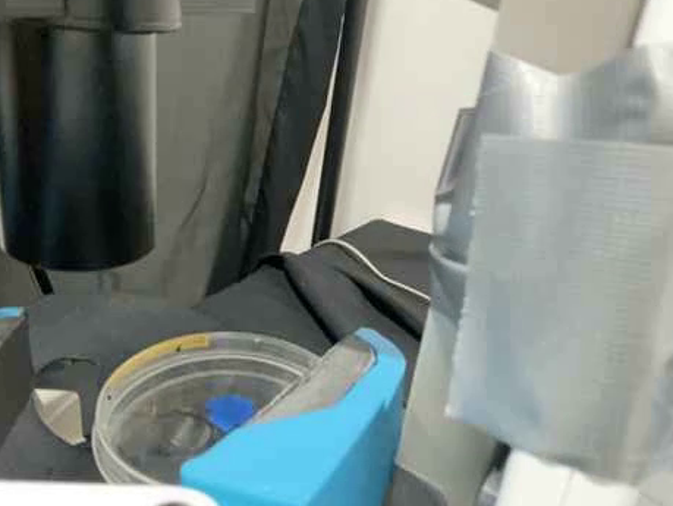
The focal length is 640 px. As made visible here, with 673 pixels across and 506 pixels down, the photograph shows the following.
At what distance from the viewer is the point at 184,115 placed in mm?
994

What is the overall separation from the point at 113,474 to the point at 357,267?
2.254 ft

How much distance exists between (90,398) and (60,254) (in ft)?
0.324

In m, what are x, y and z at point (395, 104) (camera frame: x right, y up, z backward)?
(0.096, 0.240, -1.044)

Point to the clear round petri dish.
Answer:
(142, 423)

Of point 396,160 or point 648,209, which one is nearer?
point 648,209

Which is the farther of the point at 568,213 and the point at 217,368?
the point at 217,368

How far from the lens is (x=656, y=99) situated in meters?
0.094

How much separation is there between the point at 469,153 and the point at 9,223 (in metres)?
0.147

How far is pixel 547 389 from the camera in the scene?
10.1cm

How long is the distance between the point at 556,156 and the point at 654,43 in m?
0.022

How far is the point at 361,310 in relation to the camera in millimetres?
794

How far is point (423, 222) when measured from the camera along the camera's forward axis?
107.3 centimetres

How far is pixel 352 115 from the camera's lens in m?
1.093

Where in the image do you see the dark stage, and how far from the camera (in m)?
(91,326), 0.317 m

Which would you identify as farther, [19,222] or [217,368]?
[217,368]

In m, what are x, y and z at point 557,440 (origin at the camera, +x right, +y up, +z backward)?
(0.036, -0.030, -0.101)

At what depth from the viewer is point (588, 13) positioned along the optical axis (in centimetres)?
10.3

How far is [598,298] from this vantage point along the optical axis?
95 millimetres
